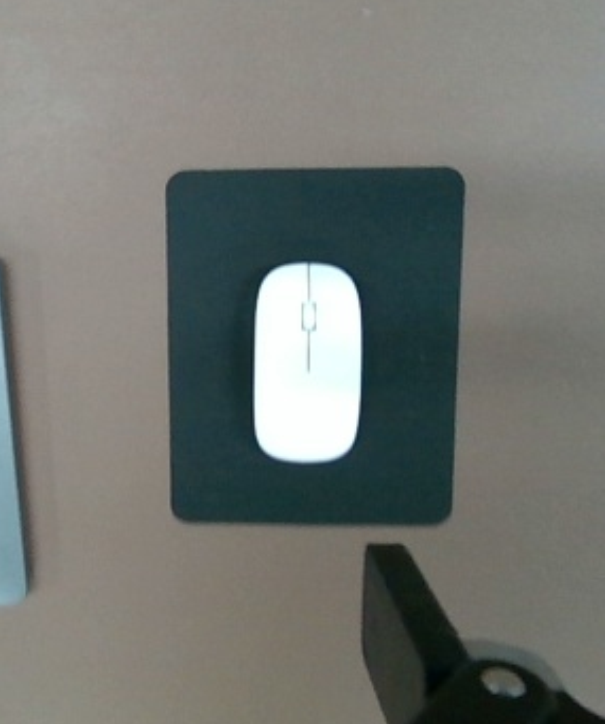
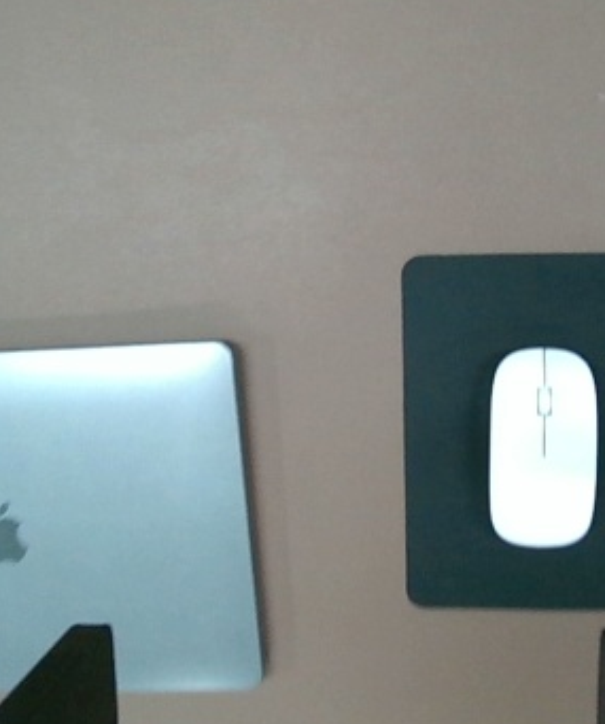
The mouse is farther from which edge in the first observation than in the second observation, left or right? right
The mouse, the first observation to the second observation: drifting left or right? right
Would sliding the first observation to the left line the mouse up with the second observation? no
